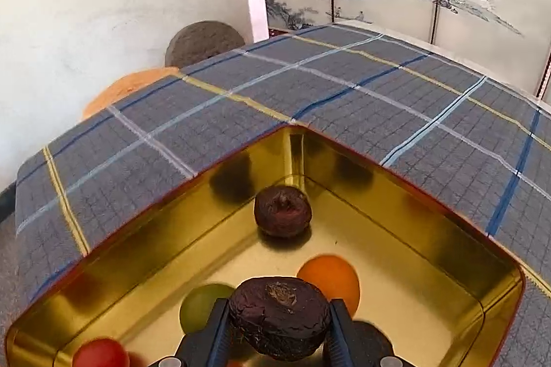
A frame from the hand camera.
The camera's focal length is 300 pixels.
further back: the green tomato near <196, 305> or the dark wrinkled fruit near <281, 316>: The green tomato
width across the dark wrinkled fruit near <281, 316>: 3 cm
